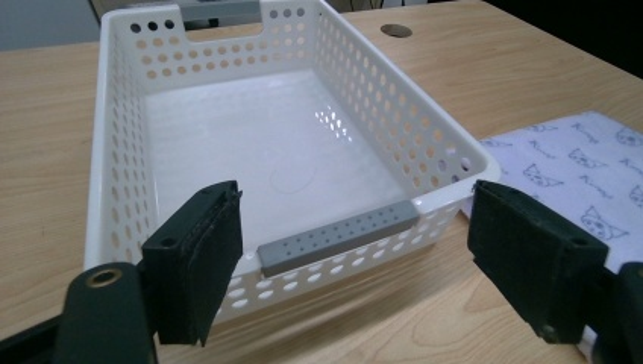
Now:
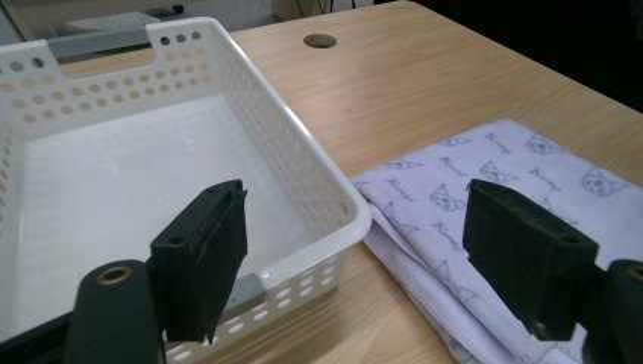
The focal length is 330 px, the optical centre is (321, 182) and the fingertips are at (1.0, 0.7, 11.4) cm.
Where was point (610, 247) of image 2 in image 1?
out of view
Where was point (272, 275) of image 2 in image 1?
[424, 203]
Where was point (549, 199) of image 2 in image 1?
[641, 186]
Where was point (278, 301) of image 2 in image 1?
[397, 241]
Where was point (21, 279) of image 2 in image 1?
[157, 205]
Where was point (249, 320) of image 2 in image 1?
[369, 256]
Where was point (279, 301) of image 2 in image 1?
[397, 242]
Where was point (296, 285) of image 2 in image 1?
[416, 229]
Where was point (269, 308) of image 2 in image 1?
[387, 248]
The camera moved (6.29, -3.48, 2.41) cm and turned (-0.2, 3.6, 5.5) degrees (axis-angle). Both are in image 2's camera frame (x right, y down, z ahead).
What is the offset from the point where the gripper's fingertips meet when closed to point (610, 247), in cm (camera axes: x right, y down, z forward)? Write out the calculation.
Same point in image 1: out of view, so can't triangulate
Depth ≈ 22.9 cm
Right of the camera ≈ 20.2 cm
Down from the camera ≈ 4.6 cm
From the fingertips = (right, down, depth) - fingertips = (20.2, 4.6, 22.9) - (1.0, 0.7, 11.4) = (19.2, 3.9, 11.5) cm
Between the fingers? no
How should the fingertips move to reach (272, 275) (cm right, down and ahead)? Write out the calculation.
Same point in image 1: (424, 203)
Lens distortion: small
Without the rotation = (424, 203) rotated by (0.2, -3.6, -5.5) degrees = (403, 193)
Parallax in x = 403 - 272 = 131 px
Pixels from centre = 403 - 321 = 82 px
Depth = (focal length × move right - pixels from centre × move ahead) / parallax = (330 × 6.29 - 82 × 2.41) / 131 = (2075.7 - 197.62) / 131 = 1878.08 / 131 = 14.3 cm
Right of the camera = (x - centre x) × depth / focal length = (272 - 321) × 14.3 / 330 = -2.1 cm
Down from the camera = (y - centre y) × depth / focal length = (275 - 182) × 14.3 / 330 = 4.0 cm
From the fingertips = (right, down, depth) - fingertips = (-2.1, 4.0, 14.3) - (1.0, 0.7, 11.4) = (-3.1, 3.3, 2.9) cm
Between the fingers? no
